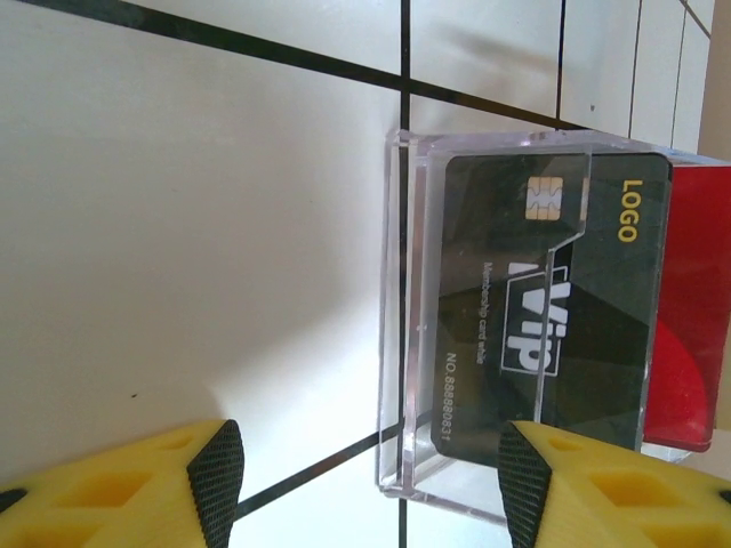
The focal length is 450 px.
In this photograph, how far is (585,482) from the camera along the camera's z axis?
6.5cm

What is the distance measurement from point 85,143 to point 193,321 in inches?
1.43

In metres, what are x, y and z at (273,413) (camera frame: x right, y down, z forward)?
(-0.021, 0.032, 0.105)

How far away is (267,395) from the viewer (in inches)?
4.06

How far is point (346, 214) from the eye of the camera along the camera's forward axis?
0.114 metres

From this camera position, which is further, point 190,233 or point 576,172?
point 576,172

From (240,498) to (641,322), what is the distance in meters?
0.105

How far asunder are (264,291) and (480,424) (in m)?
0.075

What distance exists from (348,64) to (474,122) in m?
0.057

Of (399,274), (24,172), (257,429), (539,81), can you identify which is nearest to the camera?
(24,172)

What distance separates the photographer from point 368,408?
128mm

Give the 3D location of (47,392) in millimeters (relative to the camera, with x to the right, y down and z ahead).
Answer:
(-51, 19, 73)

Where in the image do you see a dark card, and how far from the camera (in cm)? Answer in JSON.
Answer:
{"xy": [548, 309], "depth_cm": 11.8}

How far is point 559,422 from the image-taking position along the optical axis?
121 mm

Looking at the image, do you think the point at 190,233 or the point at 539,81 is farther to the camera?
the point at 539,81

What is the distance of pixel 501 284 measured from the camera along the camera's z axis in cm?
12.3

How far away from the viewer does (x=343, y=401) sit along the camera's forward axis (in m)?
0.121

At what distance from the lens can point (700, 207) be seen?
0.131 m

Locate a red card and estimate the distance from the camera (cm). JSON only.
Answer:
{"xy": [685, 331], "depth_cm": 13.7}
